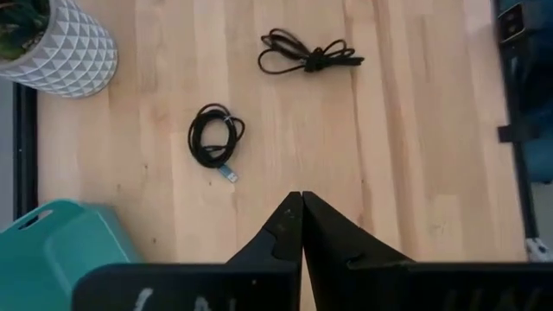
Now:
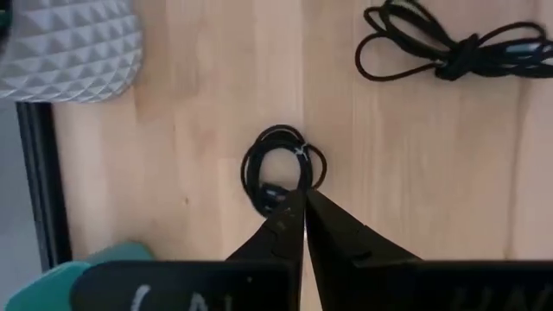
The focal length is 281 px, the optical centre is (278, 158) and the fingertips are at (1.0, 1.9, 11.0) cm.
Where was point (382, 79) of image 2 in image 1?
[274, 73]
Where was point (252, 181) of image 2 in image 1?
[196, 144]
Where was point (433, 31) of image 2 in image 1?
[299, 48]
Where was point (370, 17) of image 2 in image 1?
[265, 40]
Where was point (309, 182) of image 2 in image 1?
[235, 136]
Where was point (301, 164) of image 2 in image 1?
[229, 126]
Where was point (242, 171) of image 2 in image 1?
[188, 137]
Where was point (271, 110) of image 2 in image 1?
[208, 96]
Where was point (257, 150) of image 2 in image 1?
[199, 121]
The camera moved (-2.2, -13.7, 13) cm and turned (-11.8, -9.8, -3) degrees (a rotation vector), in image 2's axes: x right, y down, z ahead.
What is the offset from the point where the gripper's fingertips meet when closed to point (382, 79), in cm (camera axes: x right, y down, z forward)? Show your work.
In image 1: (274, 73)
Lens distortion: small
Corrected for the turn = (274, 73) rotated by (11.8, 9.8, 3) degrees = (331, 4)
Shift in y = 4 - 79 = -75 px
Pixels from centre = 4 - 158 = -154 px
Depth = (focal length × move down - pixels from centre × move ahead) / shift = (281 × (-13.7) - (-154) × 13) / (-75) = (-3849.7 - (-2002)) / (-75) = -1847.7 / (-75) = 24.6 cm
Right of the camera = (x - centre x) × depth / focal length = (382 - 278) × 24.6 / 281 = 9.1 cm
Down from the camera = (y - centre y) × depth / focal length = (79 - 158) × 24.6 / 281 = -6.9 cm
From the fingertips = (right, down, depth) - fingertips = (9.1, -6.9, 24.6) - (1.0, 1.9, 11.0) = (8.1, -8.8, 13.6) cm
Between the fingers? no
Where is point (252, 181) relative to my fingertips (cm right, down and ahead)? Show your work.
In image 1: (196, 144)
Lens distortion: small
Corrected for the turn = (196, 144) rotated by (11.8, 9.8, 3) degrees = (247, 83)
Shift in y = 83 - 181 = -98 px
Pixels from centre = 83 - 158 = -75 px
Depth = (focal length × move down - pixels from centre × move ahead) / shift = (281 × (-13.7) - (-75) × 13) / (-98) = (-3849.7 - (-975)) / (-98) = -2874.7 / (-98) = 29.3 cm
Right of the camera = (x - centre x) × depth / focal length = (252 - 278) × 29.3 / 281 = -2.7 cm
Down from the camera = (y - centre y) × depth / focal length = (181 - 158) × 29.3 / 281 = 2.4 cm
From the fingertips = (right, down, depth) - fingertips = (-2.7, 2.4, 29.3) - (1.0, 1.9, 11.0) = (-3.7, 0.5, 18.3) cm
Between the fingers? no
